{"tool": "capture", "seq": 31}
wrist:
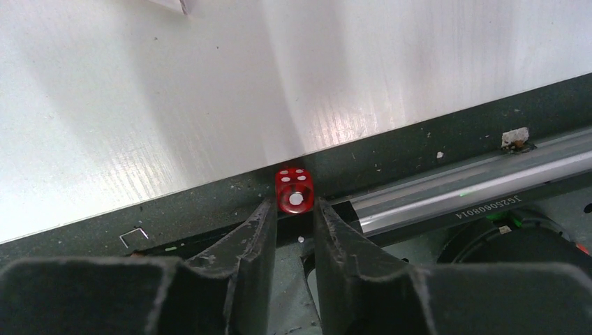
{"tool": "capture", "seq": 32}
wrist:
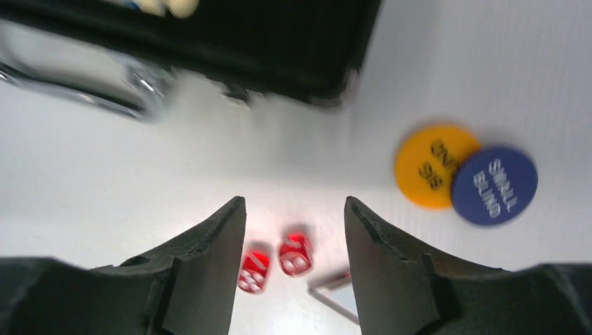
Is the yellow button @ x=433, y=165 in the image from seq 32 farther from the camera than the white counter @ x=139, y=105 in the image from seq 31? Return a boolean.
True
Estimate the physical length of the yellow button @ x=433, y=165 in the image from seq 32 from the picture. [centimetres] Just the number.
4.8
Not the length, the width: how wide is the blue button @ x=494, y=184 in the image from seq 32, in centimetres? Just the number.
4.6
